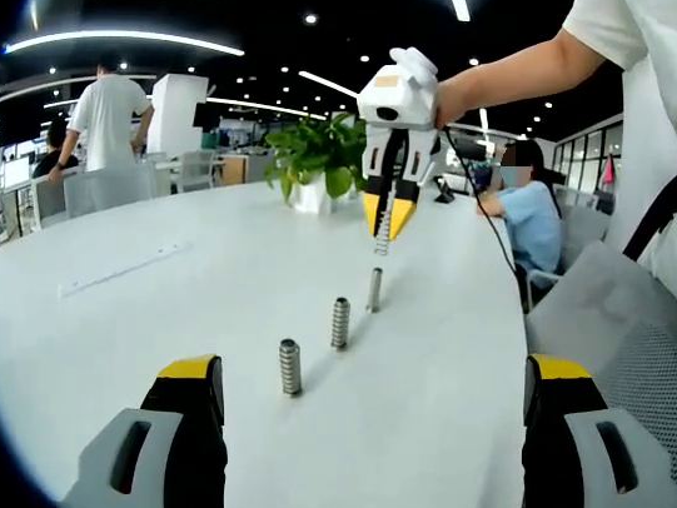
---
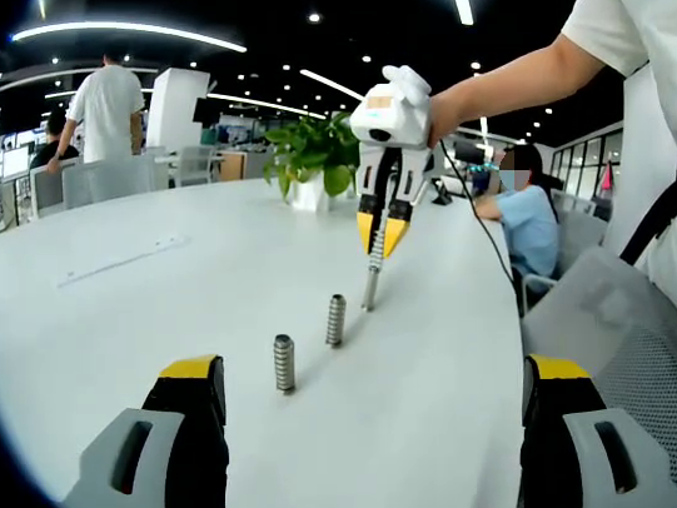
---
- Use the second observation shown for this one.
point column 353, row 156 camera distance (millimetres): 688
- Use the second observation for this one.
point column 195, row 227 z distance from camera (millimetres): 536
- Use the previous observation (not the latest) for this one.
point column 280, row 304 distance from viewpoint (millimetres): 328
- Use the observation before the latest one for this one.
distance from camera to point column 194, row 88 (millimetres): 4332
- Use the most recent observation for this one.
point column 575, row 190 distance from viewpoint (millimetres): 3335
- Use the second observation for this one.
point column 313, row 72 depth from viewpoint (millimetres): 4741
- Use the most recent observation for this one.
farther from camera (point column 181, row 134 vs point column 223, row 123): point column 223, row 123
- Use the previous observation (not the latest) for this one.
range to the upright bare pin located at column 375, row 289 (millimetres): 316
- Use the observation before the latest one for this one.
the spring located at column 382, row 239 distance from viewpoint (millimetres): 292
